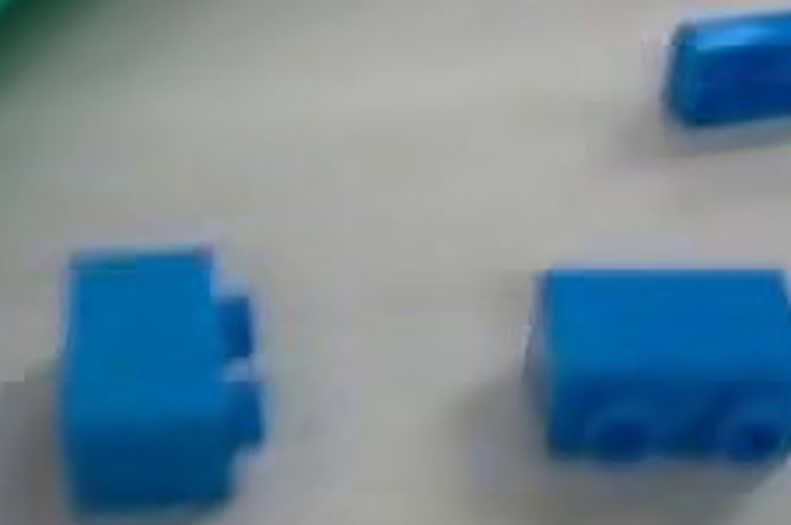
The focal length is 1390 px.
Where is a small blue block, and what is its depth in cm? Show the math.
Location: (666, 362)
Endpoints: (672, 271), (672, 456)
Size in the image = 456 − 271 = 185 px
Actual size ≈ 2.3 cm
Depth = focal length × actual size / size in the image = 1390 × 2.3 / 185 = 17.3 cm
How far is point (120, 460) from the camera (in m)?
0.158
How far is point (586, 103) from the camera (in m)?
0.232
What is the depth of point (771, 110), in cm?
22.8
